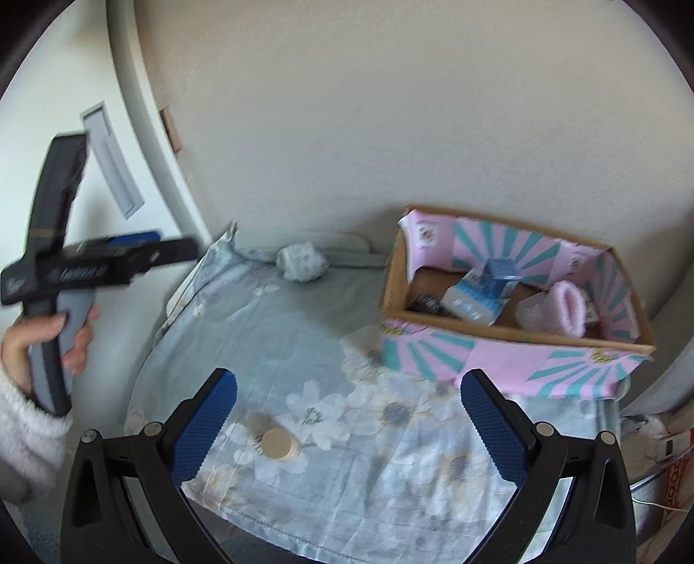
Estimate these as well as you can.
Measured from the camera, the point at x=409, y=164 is 0.27 m away.
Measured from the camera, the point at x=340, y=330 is 0.31 m away.
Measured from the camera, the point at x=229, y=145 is 0.30 m away.
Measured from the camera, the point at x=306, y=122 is 0.26 m away.
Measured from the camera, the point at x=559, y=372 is 0.18 m away.
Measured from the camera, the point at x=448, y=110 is 0.20 m away.
